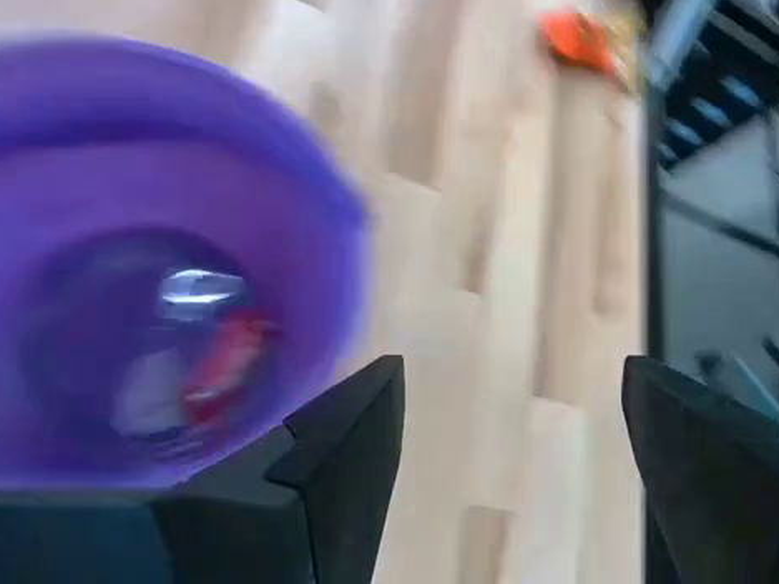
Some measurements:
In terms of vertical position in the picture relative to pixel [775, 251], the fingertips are further down.
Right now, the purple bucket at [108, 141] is 7.5 inches from the gripper tips.
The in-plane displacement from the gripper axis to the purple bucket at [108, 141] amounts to 5.9 inches left and 1.5 inches up.
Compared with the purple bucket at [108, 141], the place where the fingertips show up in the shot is lower.
